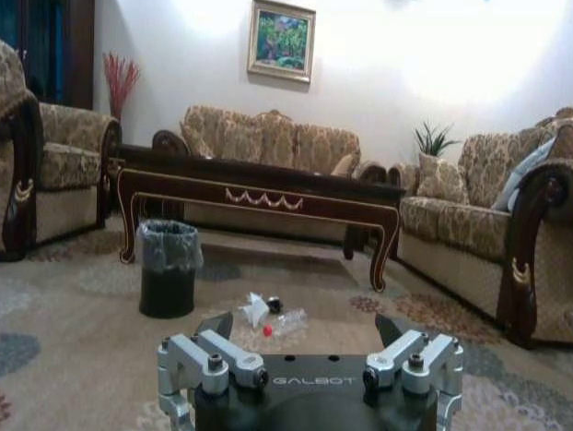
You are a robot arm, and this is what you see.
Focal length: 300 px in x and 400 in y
### Based on this photo, what's the distance between the crumpled white paper seen at column 256, row 311 and pixel column 544, row 56?
3.50 m

### How far does the camera sit from pixel column 378, row 297?
1.72 m

### Depth-wise, pixel column 350, row 161 or the crumpled white paper seen at column 256, row 311: which comes first?
the crumpled white paper seen at column 256, row 311

### From the camera's point of view, is pixel column 522, row 340 or pixel column 544, row 56 farther away?
pixel column 544, row 56

### What is the depth value of pixel column 292, row 91?
3.66 m

### How far does the camera sit from pixel column 299, row 159?
3.40 m

